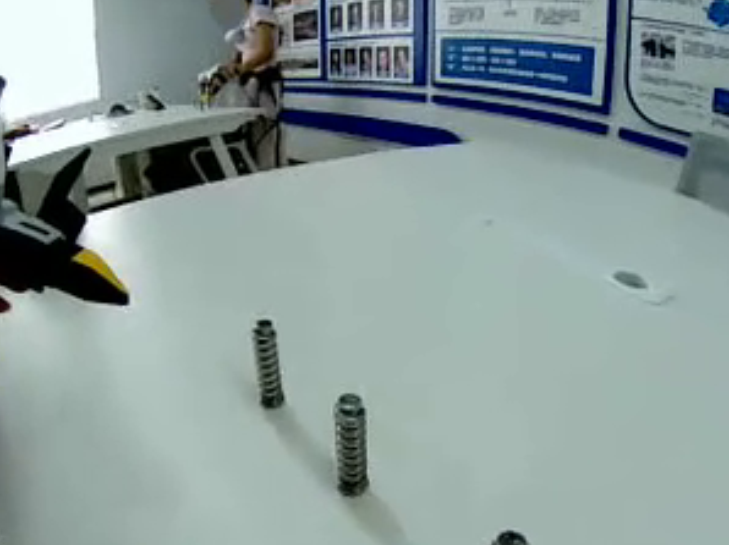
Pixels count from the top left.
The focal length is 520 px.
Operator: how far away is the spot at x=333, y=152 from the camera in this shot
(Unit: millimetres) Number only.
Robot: 3943
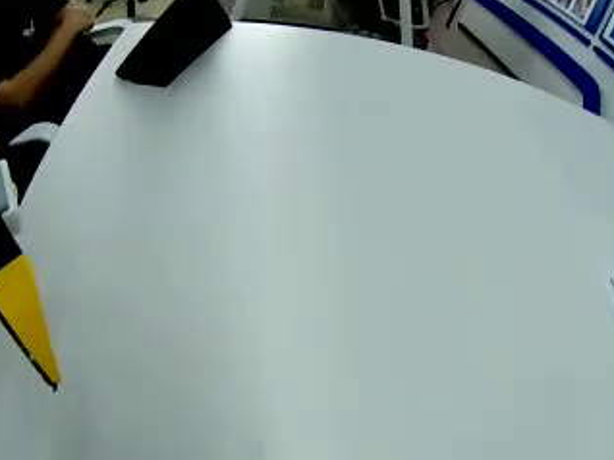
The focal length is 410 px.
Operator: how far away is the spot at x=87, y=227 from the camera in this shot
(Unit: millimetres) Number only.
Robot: 275
